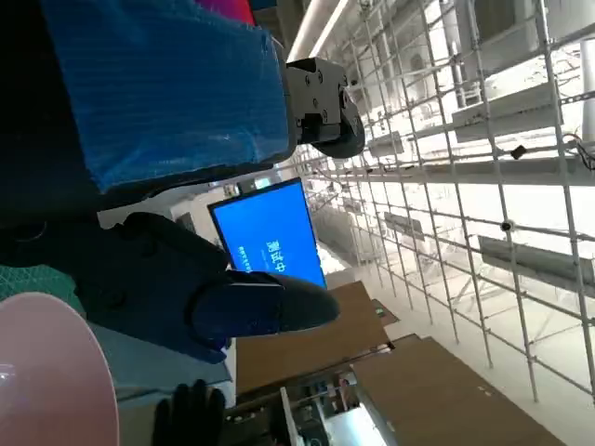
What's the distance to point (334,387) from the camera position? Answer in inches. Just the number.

140.4

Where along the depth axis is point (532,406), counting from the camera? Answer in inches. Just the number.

116.6

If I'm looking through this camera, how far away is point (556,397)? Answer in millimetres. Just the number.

2903

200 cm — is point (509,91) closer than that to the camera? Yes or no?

no

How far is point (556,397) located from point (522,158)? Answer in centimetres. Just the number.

194.1

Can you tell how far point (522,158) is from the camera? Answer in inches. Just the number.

114.1

